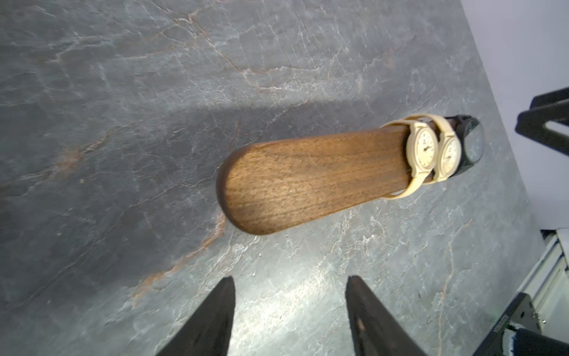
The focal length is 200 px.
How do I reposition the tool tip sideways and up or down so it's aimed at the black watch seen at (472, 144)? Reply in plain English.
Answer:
That's 171 mm to the right and 29 mm up.
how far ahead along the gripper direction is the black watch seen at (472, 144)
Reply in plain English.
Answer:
114 mm.
